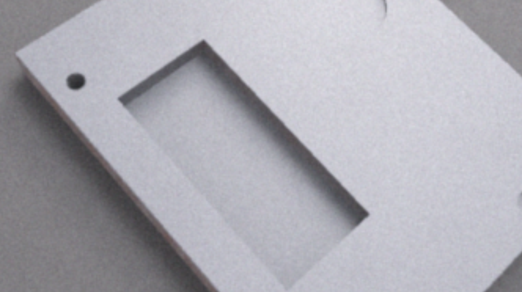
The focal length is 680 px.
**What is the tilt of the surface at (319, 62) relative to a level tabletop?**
0°.

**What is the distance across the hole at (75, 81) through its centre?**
8 millimetres.

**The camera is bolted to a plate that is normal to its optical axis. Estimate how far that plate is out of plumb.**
68°.

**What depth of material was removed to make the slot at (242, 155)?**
11 millimetres.

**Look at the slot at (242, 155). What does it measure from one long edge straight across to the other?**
47 millimetres.

